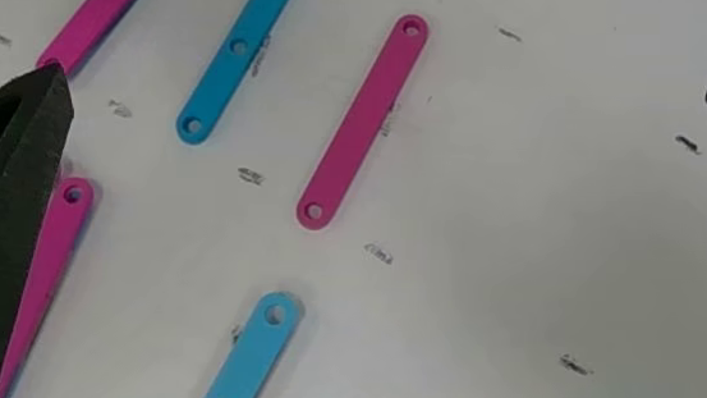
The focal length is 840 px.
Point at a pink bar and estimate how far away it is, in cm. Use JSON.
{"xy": [385, 82], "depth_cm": 43.8}
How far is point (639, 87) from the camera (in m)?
0.43
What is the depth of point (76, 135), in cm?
44.7
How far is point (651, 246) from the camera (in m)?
0.40
